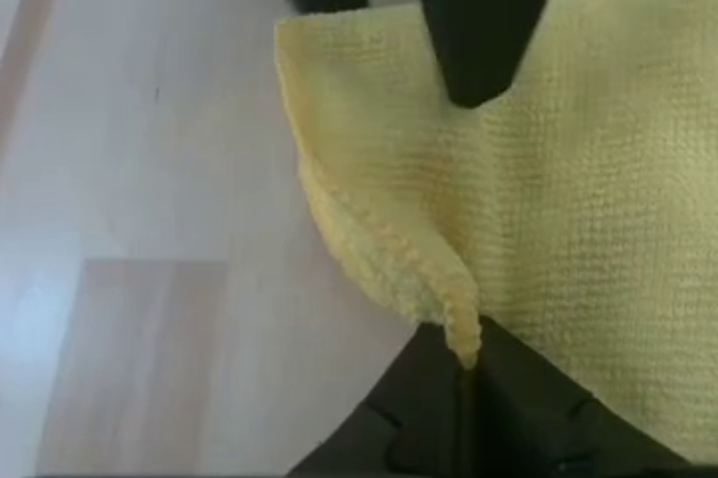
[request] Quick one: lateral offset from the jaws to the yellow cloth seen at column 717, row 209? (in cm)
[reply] 4.1 to the right
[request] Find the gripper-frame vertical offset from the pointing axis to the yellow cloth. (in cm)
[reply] 2.4 up
